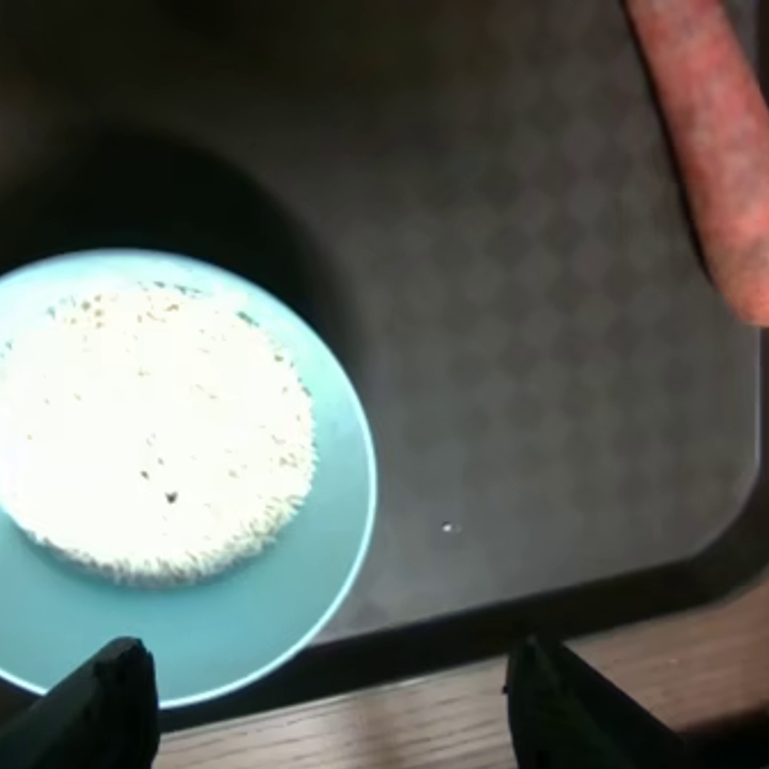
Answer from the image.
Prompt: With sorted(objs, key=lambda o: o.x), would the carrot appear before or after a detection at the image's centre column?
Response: After.

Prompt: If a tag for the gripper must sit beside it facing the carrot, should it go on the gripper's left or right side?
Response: Right.

